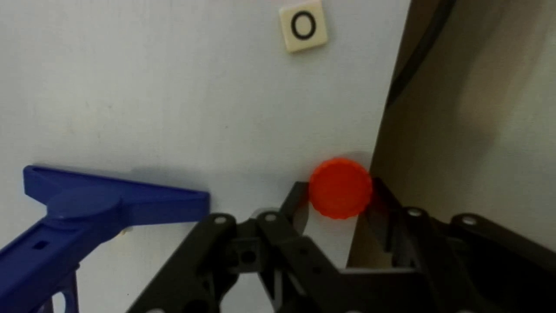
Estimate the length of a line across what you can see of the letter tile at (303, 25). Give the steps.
Physical size ≈ 1.9 cm
Opposite edges: (282, 31), (325, 20)
Size in pixels = √((325 - 282)² + (31 - 20)²) = 44 px
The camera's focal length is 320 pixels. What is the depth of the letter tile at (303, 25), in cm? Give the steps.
Distance = focal length × physical size / size in pixels = 320 × 1.9 / 44 = 13.8 cm
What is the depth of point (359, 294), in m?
0.08
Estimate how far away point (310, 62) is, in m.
0.15
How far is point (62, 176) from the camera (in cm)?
16.6
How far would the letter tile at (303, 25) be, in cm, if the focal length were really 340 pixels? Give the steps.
Distance = focal length × physical size / size in pixels = 340 × 1.9 / 44 = 14.7 cm
